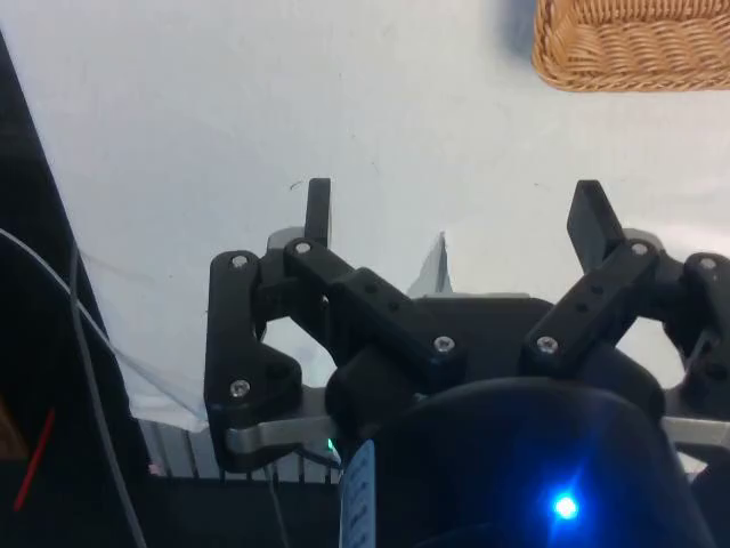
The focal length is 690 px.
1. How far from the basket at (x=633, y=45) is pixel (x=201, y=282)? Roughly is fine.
Around 482 millimetres.
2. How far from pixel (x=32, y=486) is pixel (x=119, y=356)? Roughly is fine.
Around 871 millimetres.
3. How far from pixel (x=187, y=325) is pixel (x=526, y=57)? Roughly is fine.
Around 481 millimetres.
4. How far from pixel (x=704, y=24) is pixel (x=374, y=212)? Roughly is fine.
Around 317 millimetres.
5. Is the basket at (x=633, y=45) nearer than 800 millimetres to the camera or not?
Yes.
